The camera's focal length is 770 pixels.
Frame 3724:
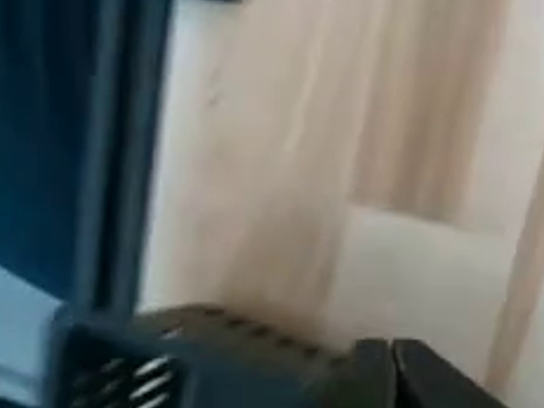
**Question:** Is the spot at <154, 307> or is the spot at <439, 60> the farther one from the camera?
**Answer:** The spot at <154, 307>.

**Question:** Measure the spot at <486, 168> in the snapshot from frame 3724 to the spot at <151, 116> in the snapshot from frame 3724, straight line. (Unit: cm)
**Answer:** Approx. 8.7 centimetres.

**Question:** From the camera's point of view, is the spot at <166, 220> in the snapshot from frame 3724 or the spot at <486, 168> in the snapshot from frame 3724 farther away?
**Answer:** The spot at <166, 220> in the snapshot from frame 3724.

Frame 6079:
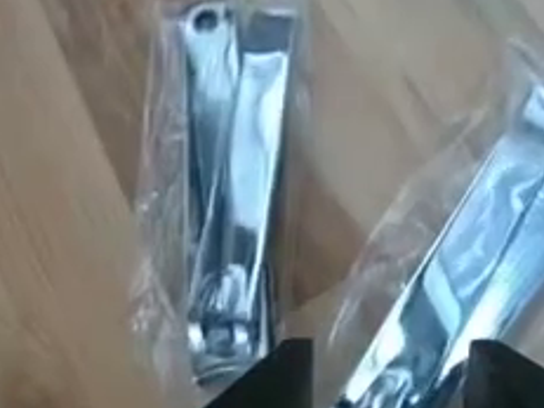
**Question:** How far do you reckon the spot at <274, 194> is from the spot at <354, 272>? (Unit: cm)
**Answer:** Approx. 2.2 centimetres.

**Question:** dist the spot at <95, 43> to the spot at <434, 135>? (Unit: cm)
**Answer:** Approx. 7.6 centimetres.

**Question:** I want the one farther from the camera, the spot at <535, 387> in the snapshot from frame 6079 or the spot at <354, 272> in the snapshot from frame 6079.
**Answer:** The spot at <354, 272> in the snapshot from frame 6079.

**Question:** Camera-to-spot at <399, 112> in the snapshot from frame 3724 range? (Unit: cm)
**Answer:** Approx. 18.1 centimetres.

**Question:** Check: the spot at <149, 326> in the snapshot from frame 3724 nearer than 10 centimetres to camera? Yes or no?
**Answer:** No.

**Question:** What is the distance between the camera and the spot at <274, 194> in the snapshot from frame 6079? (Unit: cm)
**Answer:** Approx. 14.5 centimetres.

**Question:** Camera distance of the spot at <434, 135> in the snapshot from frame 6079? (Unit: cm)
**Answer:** Approx. 13.9 centimetres.

